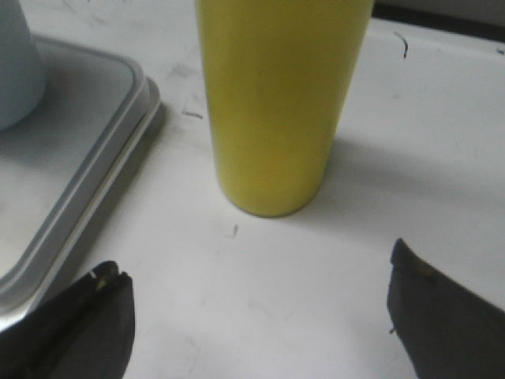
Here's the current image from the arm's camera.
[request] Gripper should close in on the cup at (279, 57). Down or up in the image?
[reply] up
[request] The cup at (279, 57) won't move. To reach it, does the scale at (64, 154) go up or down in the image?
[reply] up
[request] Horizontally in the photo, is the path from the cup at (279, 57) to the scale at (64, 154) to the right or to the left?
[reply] left
